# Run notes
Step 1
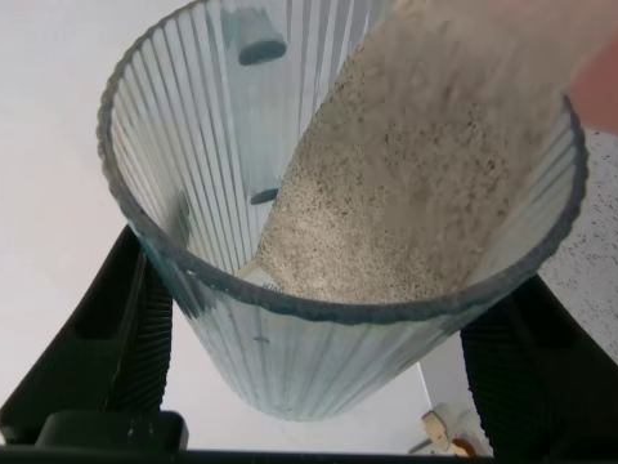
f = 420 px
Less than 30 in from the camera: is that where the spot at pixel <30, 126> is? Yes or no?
Yes.
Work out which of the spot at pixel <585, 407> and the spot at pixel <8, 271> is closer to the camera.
The spot at pixel <585, 407>.
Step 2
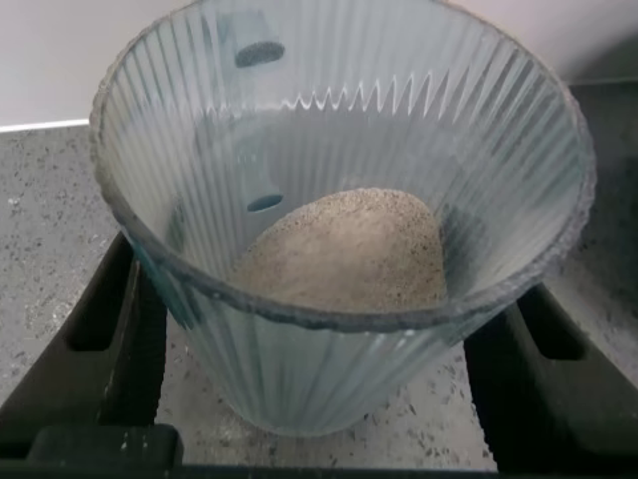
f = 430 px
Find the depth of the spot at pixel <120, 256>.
Approximately 3.6 in.
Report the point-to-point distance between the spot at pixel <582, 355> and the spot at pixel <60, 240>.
Approximately 9.3 in.
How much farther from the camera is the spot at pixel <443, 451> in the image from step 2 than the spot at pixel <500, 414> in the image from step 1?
3.6 in.
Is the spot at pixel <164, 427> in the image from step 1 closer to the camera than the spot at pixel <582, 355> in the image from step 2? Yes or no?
Yes.
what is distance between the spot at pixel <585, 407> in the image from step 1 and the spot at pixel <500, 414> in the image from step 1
Approximately 0.8 in.
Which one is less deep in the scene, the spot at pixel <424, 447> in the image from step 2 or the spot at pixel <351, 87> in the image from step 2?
The spot at pixel <351, 87> in the image from step 2.
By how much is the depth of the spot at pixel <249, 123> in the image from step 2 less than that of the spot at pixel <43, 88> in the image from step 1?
8.1 in.
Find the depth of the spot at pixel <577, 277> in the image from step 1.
Approximately 11.5 in.
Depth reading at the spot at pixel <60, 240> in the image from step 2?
Approximately 8.7 in.
